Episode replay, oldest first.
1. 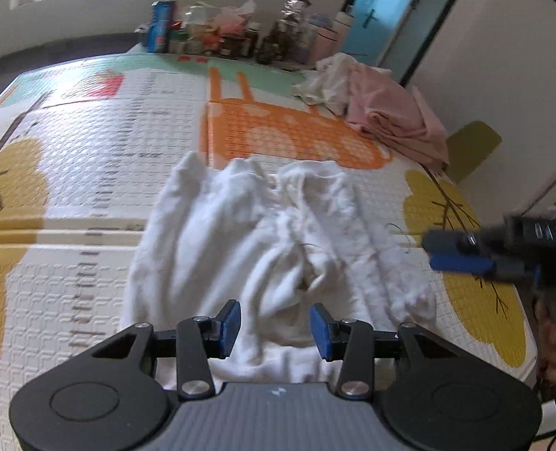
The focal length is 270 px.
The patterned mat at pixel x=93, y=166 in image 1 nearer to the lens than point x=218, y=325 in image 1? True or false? False
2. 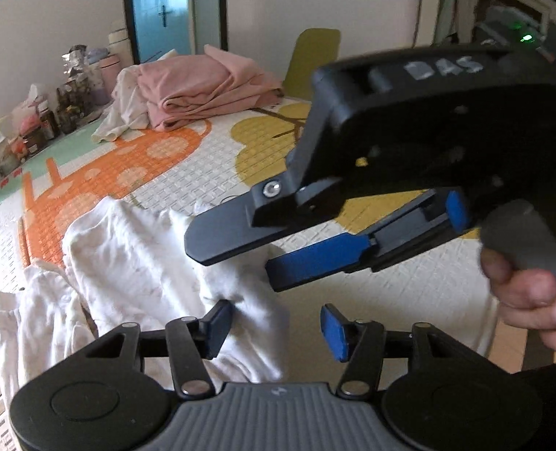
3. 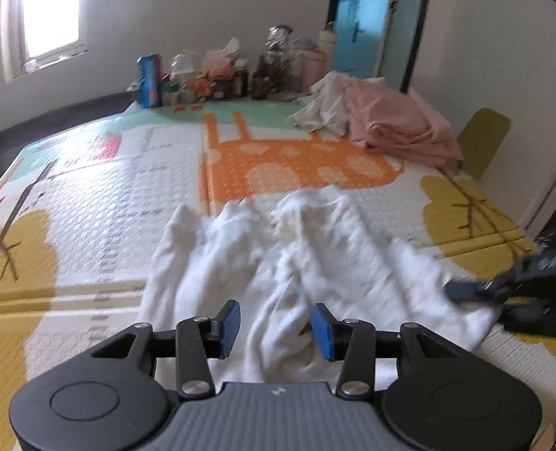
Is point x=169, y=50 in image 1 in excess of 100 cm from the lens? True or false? False
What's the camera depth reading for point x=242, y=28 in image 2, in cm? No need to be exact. 148 cm
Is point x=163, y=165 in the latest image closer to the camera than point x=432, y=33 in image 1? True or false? True
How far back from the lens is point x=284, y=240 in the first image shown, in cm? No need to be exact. 22 cm
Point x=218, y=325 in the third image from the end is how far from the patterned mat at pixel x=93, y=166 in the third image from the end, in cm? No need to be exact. 29 cm
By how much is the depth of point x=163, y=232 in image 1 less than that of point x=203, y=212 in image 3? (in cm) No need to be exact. 12 cm
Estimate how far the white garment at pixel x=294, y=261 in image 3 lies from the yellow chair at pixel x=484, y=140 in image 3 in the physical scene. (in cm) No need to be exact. 144 cm
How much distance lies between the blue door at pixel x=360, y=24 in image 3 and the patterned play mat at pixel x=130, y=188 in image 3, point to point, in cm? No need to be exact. 246 cm
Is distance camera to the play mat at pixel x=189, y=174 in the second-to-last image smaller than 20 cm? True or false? False
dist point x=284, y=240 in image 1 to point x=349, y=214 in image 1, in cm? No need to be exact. 9 cm
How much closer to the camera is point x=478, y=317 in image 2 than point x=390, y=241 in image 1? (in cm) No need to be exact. 8 cm
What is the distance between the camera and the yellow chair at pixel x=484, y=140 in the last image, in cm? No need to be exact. 107 cm
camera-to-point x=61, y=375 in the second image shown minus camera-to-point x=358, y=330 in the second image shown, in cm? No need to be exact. -5 cm
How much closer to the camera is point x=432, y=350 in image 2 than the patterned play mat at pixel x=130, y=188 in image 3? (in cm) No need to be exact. 28 cm
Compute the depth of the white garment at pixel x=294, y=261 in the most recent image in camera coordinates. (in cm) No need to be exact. 23 cm
